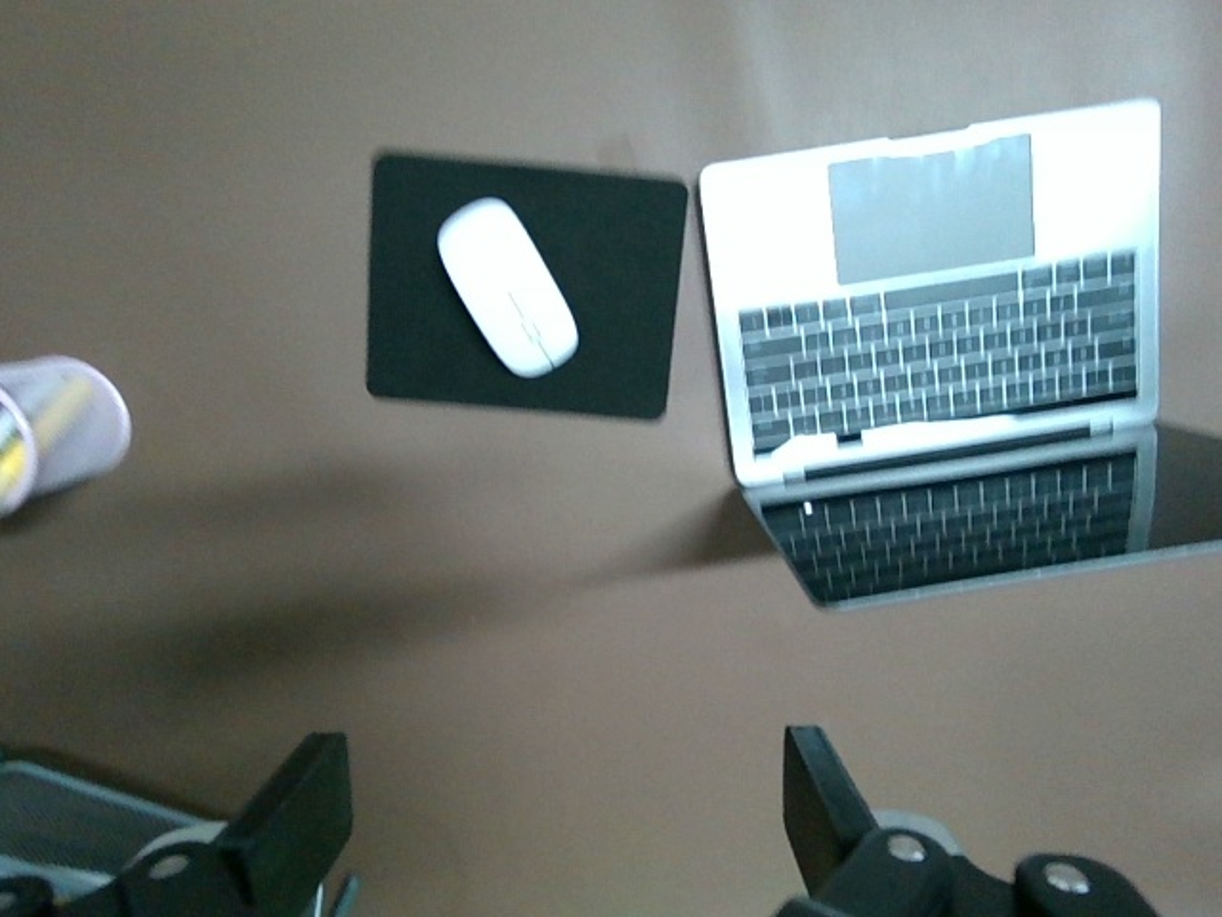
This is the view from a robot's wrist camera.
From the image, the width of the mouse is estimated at 5.8 cm.
